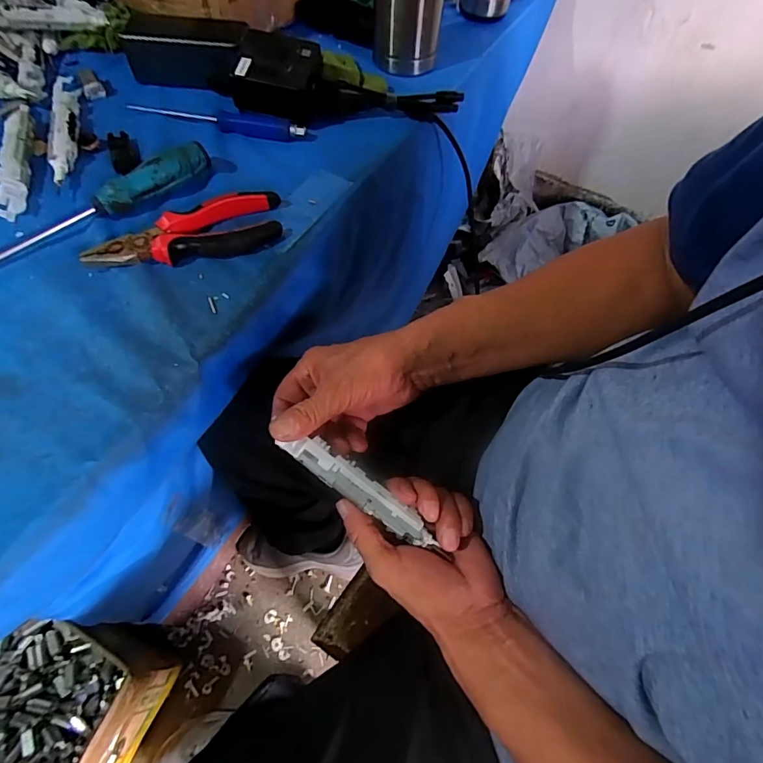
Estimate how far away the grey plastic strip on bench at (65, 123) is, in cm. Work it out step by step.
Edges: (64, 77), (59, 184)
True span across the view ≈ 10.9 cm
Apparent span = √((64 − 59)² + (184 − 77)²) = 107 px
Focal length ≈ 450 px
Depth = focal length × true span / apparent span = 450 × 10.9 / 107 = 45.8 cm
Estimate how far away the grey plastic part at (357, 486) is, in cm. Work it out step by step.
Edges: (295, 441), (438, 546)
True span across the view ≈ 13.2 cm
Apparent span = √((438 − 295)² + (546 − 441)²) = 177 px
Depth = focal length × true span / apparent span = 450 × 13.2 / 177 = 33.6 cm
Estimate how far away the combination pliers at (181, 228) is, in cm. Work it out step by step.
Edges: (79, 258), (281, 224)
True span across the view ≈ 17.7 cm
Apparent span = √((281 − 79)² + (258 − 224)²) = 205 px
Depth = focal length × true span / apparent span = 450 × 17.7 / 205 = 38.9 cm
